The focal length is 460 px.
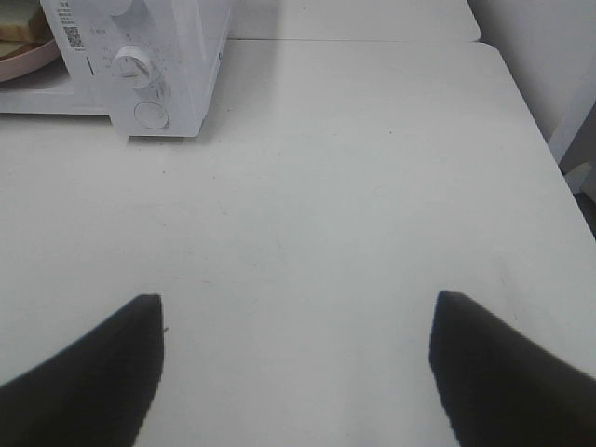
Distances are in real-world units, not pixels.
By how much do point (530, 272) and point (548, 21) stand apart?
0.35 metres

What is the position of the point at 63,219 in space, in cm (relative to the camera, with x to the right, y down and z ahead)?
(-23.3, 1.3, 46.7)

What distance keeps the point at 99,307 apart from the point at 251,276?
0.13 m

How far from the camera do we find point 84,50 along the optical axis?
0.45m

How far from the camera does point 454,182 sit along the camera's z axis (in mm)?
501

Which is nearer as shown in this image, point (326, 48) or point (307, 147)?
point (307, 147)

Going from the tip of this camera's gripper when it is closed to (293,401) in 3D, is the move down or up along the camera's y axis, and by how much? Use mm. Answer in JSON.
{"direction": "down", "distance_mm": 113}

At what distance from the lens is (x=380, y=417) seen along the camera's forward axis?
337 millimetres

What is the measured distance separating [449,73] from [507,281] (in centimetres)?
33.9

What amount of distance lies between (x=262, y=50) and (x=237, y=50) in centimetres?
3.7

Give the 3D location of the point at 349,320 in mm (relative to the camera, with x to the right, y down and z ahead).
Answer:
(43, 96, 388)

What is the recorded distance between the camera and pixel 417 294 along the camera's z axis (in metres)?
0.41

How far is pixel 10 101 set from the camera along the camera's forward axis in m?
0.51

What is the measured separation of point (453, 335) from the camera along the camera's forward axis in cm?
10.7

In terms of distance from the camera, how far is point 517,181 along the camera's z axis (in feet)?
1.65

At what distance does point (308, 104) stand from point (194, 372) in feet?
1.18

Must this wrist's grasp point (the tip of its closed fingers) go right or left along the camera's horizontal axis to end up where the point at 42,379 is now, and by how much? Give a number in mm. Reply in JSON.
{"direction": "left", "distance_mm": 42}

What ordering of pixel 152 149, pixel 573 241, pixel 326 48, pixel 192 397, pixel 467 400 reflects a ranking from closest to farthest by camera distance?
pixel 467 400
pixel 192 397
pixel 573 241
pixel 152 149
pixel 326 48

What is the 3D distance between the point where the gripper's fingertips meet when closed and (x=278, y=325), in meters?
0.28

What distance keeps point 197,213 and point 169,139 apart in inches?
5.01

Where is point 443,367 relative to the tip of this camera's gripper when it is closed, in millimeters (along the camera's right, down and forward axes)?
(35, 8, -7)

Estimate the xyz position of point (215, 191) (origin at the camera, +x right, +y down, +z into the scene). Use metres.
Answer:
(-0.087, -0.015, 0.491)

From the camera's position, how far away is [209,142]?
1.784ft

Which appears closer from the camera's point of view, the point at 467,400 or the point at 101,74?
the point at 467,400

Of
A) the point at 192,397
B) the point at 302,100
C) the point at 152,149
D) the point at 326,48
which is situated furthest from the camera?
the point at 326,48

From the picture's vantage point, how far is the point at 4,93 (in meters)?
0.50
